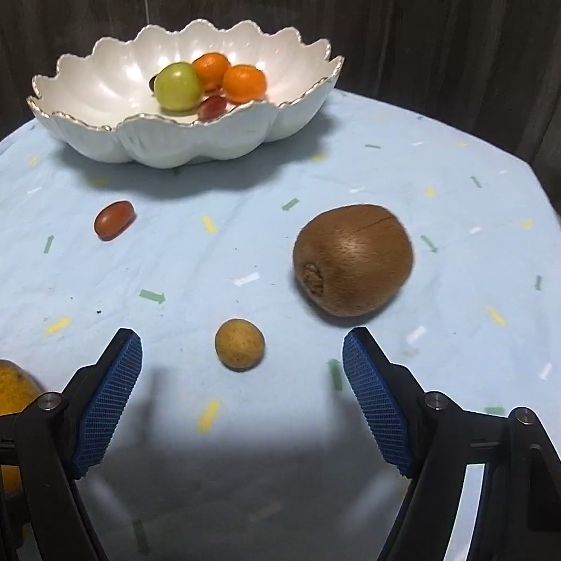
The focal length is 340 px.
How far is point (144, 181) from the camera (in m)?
0.242
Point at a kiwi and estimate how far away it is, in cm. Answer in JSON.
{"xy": [353, 253], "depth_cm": 13.9}
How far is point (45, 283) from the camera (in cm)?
18.0
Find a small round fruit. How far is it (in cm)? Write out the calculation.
Position in the image: (237, 338)
Edge pixels: (220, 326), (257, 363)
Apparent size = sqrt((257 - 220)^2 + (363 - 326)^2) = 52 px
Real size ≈ 2.3 cm
Depth = focal length * real size / apparent size = 340 * 2.3 / 52 = 15.0 cm
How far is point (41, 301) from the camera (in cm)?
17.1
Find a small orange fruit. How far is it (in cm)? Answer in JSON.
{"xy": [243, 83], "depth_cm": 29.5}
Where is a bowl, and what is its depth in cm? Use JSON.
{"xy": [97, 102], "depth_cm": 31.4}
